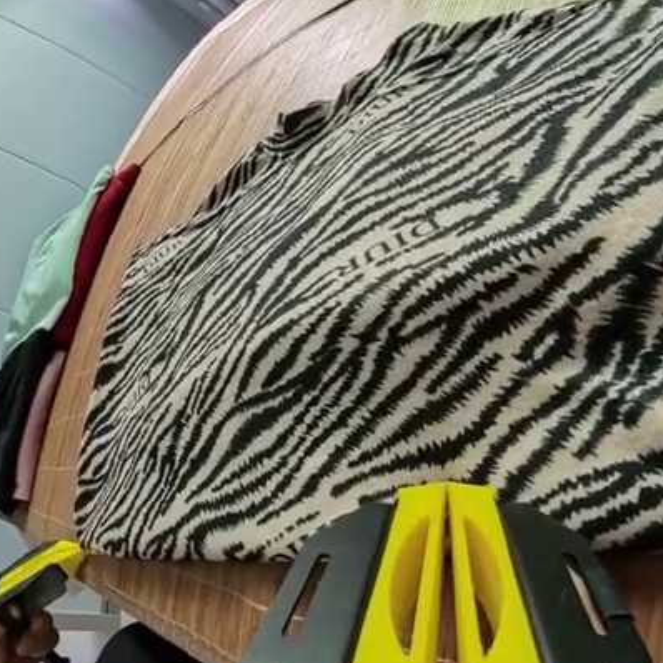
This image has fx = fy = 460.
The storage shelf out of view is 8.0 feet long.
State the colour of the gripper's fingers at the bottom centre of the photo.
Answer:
The gripper's fingers are yellow.
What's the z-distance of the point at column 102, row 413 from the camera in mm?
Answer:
I'd say 413 millimeters.
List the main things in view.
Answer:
In view are a zebra-striped cloth item with lettering, a brown slatted surface, a pile of green, red, black and pink fabrics, and two black-and-yellow grippers.
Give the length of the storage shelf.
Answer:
The storage shelf is 8.0 feet long.
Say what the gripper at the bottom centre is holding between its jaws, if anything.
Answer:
The gripper has nothing visible between its jaws.
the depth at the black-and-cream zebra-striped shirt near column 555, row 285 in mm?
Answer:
Somewhere near 144 millimeters.
